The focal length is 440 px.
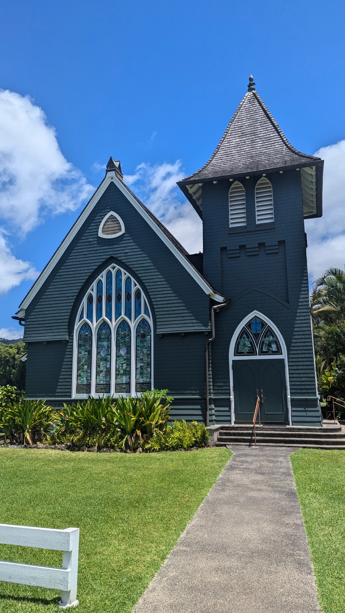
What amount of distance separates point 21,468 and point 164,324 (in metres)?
6.87

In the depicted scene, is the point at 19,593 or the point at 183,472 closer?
the point at 19,593

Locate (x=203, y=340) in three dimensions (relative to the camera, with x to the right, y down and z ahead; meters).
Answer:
(1.08, 1.17, 14.96)

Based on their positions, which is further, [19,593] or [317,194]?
[317,194]

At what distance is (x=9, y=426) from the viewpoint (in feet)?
45.5

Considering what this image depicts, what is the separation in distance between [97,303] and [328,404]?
11.8m

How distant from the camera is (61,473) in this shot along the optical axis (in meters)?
9.50

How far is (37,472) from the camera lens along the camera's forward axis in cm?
964

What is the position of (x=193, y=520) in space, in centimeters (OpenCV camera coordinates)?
(31, 318, 646)

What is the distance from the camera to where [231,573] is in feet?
15.5

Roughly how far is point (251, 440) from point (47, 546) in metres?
9.92

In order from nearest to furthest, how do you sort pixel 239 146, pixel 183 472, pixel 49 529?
pixel 49 529, pixel 183 472, pixel 239 146

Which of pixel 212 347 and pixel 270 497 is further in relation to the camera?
pixel 212 347

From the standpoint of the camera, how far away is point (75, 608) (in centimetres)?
400

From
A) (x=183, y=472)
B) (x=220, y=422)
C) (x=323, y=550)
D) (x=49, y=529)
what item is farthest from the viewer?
(x=220, y=422)

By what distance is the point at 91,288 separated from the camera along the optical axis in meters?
16.7

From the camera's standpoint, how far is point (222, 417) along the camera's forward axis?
15.1 meters

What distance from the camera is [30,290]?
1702cm

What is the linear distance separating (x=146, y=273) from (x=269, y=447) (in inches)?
289

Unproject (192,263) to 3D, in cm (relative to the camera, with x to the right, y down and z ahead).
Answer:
(76, -166, 1688)

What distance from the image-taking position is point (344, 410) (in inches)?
779

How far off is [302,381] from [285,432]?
207cm

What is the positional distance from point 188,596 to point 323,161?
14398mm
